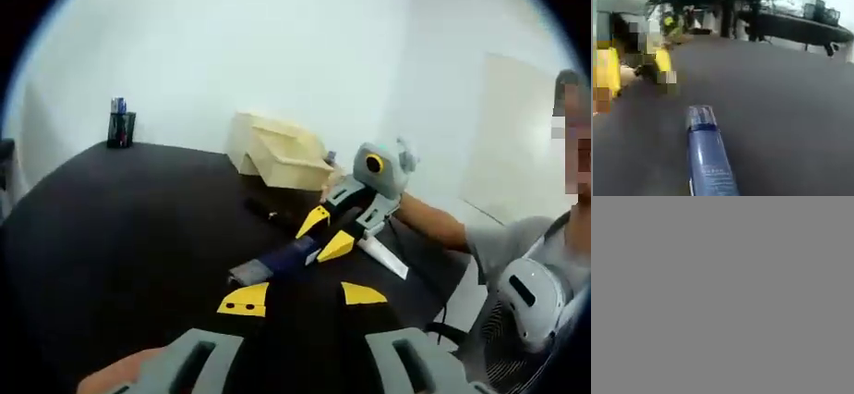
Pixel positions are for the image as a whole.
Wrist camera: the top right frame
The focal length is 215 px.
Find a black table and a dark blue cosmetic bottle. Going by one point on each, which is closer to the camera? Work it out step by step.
Black table: pixel (807, 137), depth ≈ 21.2 cm
Dark blue cosmetic bottle: pixel (711, 172), depth ≈ 12.6 cm
Comparison: 12.6 < 21.2
Closer: dark blue cosmetic bottle
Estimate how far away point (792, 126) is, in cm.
22.6
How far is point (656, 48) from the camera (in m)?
0.202
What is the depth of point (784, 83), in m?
0.316
